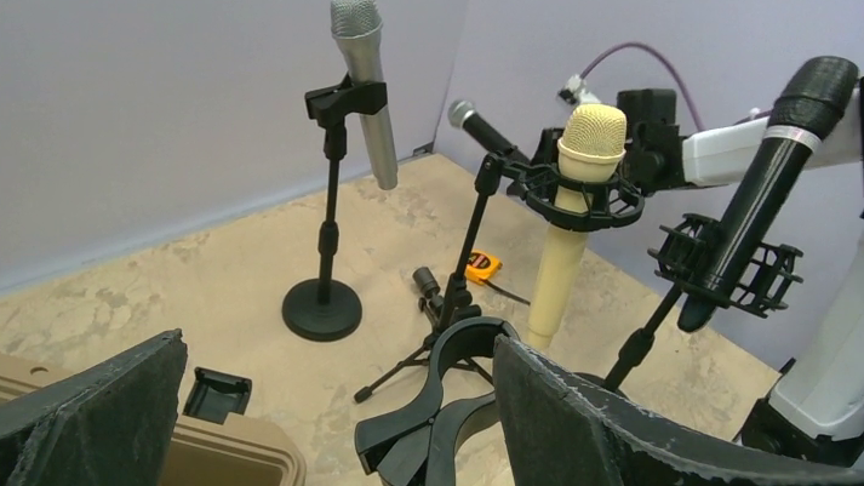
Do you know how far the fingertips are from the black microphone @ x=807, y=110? About 437 mm.
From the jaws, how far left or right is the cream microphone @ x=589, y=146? 176 mm right.
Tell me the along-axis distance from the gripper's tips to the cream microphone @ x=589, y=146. About 244 mm.
